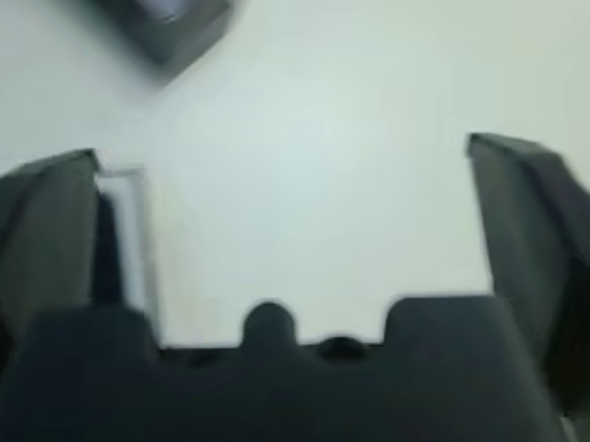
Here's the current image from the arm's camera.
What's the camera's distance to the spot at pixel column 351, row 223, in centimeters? Approximately 28.3 cm.
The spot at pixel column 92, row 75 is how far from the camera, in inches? Approximately 10.2 in.
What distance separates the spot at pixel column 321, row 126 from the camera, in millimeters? Approximately 295 mm.
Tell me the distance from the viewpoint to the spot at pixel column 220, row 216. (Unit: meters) Approximately 0.260 m.
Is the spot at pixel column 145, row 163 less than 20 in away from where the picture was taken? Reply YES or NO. YES.
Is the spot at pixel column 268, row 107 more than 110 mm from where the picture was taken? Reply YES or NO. YES.
